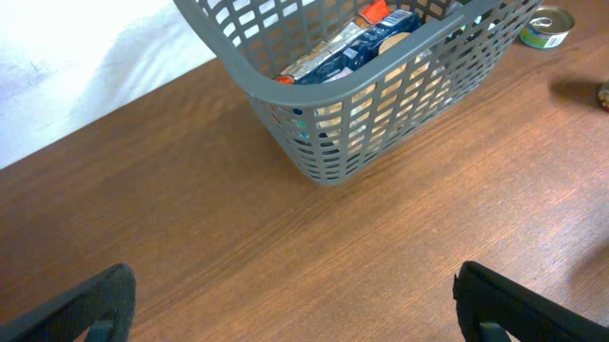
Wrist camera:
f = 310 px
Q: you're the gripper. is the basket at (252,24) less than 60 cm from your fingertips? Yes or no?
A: yes
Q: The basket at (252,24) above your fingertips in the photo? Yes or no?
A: yes
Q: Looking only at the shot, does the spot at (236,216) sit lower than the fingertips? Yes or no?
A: no
